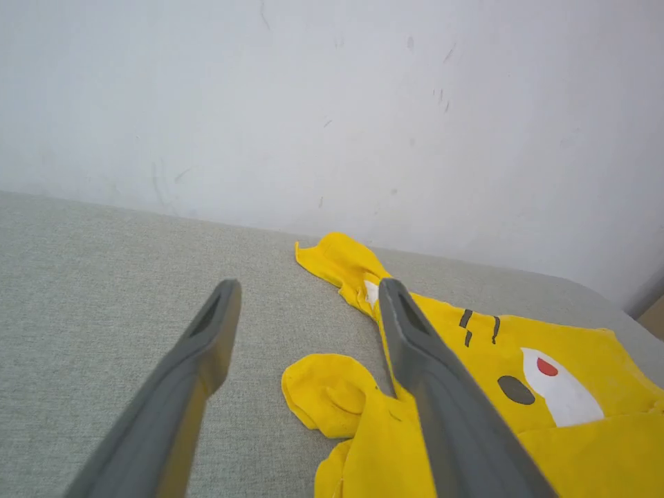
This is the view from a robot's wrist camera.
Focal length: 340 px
What distance is the white wall near (324, 104) from the camera at in inches?
19.7 inches or so.
Distance of the spot at pixel (316, 243) from the lens in inches?
That's 17.2 inches.
Between the spot at pixel (250, 72) and the white wall near (324, 104), what's the distance in inches?
~4.4 inches
Give me the depth of the spot at pixel (392, 162). (in inches)
22.7 inches.
From this vantage point, how far off is the spot at pixel (402, 124) in inches?
I'd say 21.4 inches.
which is deeper the spot at pixel (55, 286) or the spot at pixel (205, 176)
The spot at pixel (205, 176) lies farther out.
